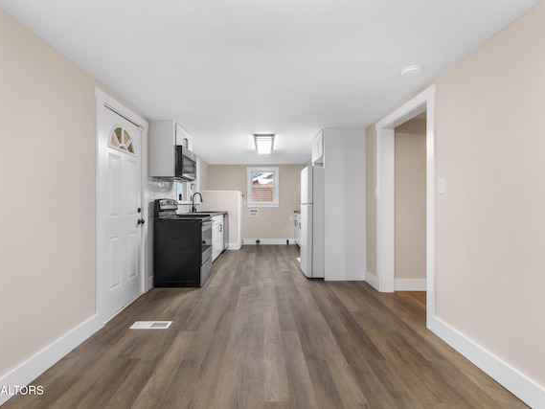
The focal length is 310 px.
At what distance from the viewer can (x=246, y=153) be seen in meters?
6.71

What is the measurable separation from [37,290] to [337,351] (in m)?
2.11

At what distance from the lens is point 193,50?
7.17 feet

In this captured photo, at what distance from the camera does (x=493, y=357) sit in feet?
6.61

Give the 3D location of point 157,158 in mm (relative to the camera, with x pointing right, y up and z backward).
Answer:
(-1512, 604, -4014)

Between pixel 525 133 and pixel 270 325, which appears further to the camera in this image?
pixel 270 325

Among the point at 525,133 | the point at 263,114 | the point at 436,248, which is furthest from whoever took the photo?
the point at 263,114

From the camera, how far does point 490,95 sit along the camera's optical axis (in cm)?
209

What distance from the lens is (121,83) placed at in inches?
110

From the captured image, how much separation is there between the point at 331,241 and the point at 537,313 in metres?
2.83

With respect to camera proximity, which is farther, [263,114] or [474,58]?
[263,114]

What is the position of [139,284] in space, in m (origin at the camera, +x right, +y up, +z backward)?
(-1.62, -0.97, -3.72)

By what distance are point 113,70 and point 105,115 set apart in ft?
1.73

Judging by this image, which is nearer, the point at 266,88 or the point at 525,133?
the point at 525,133

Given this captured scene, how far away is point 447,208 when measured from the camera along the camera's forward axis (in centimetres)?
254

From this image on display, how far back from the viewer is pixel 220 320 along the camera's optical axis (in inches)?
115

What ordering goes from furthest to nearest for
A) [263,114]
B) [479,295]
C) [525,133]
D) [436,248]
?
[263,114], [436,248], [479,295], [525,133]

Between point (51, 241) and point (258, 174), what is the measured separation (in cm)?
676

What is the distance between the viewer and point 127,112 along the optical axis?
331cm

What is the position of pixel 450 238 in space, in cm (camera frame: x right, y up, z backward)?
(141, -27, -250)

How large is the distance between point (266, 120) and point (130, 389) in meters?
3.19

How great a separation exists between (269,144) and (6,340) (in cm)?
423

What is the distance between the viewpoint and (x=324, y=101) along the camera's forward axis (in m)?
3.30
